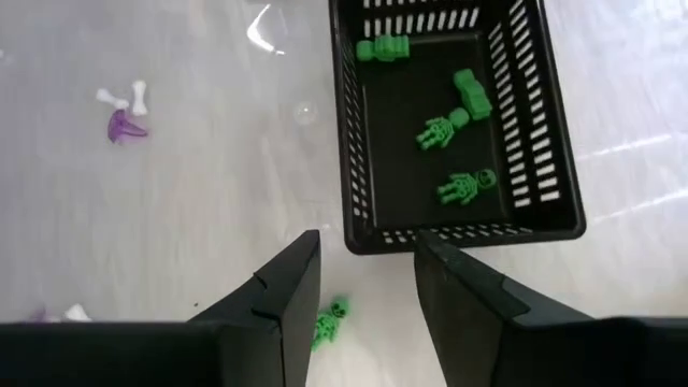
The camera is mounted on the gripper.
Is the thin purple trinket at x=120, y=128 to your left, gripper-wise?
yep
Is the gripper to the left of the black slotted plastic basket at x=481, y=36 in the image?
yep
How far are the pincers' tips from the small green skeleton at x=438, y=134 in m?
About 0.127 m straight-line.
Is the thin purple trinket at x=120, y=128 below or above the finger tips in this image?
The thin purple trinket at x=120, y=128 appears above the finger tips in the image.
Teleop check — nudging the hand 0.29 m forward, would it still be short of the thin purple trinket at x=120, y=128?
nope
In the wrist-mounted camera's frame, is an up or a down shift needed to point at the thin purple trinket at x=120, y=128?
Up from the camera's view.
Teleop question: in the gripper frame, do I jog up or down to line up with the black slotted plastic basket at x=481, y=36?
Move the gripper up.
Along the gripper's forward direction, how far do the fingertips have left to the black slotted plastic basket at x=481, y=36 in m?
Something like 0.155 m.
